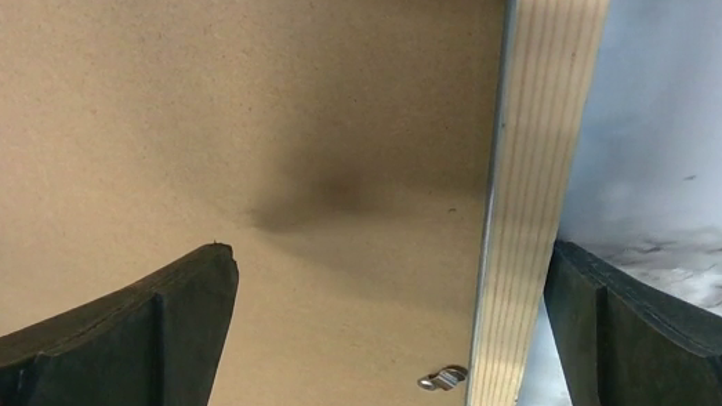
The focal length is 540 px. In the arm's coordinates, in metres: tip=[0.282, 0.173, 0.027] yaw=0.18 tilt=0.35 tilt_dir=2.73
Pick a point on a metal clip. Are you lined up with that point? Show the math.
Metal clip: pixel (450, 374)
Spot straight below the gripper: (395, 236)
Error right in the image ≈ 0.019 m
Error up in the image ≈ -0.062 m
Image right, in the arm's axes = (cos(yaw), sin(yaw)) = (cos(0.18), sin(0.18)) = (0.984, 0.179)
Image up, in the arm's axes = (-sin(yaw), cos(yaw)) = (-0.179, 0.984)
Move = error right × image right + error up × image up = 0.019 × (0.984, 0.179) + (-0.062) × (-0.179, 0.984) = (0.030, -0.058) m
Target = tip + move = (0.282, 0.173) + (0.030, -0.058) = (0.312, 0.115) m
Distance to move = √(0.030² + (-0.058)²) = 0.065 m
Lined up (within 0.02 m)? 0.065 ≥ 0.02, so no
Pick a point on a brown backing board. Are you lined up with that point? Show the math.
Brown backing board: pixel (235, 49)
Spot straight below the gripper: (395, 236)
Error right in the image ≈ -0.038 m
Error up in the image ≈ 0.053 m
Image right, in the arm's axes = (cos(yaw), sin(yaw)) = (cos(0.18), sin(0.18)) = (0.984, 0.179)
Image up, in the arm's axes = (-sin(yaw), cos(yaw)) = (-0.179, 0.984)
Move = error right × image right + error up × image up = -0.038 × (0.984, 0.179) + 0.053 × (-0.179, 0.984) = (-0.047, 0.045) m
Target = tip + move = (0.282, 0.173) + (-0.047, 0.045) = (0.235, 0.218) m
Distance to move = √((-0.047)² + 0.045²) = 0.065 m
Lined up (within 0.02 m)? 0.065 ≥ 0.02, so no
